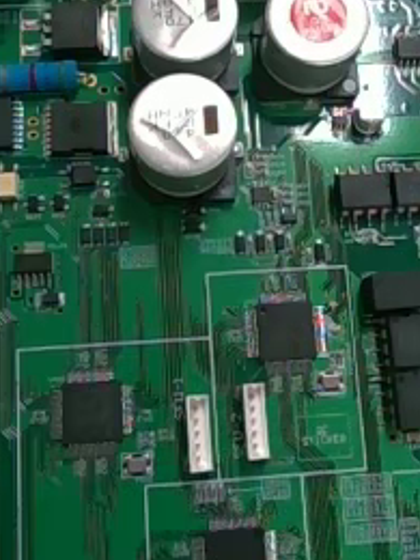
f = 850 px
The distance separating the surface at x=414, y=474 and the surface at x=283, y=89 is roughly 0.071m.
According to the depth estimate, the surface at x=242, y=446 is 0.144m from the camera.
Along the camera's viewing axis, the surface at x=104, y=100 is 0.151m out.
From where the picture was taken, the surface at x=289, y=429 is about 0.145m away.
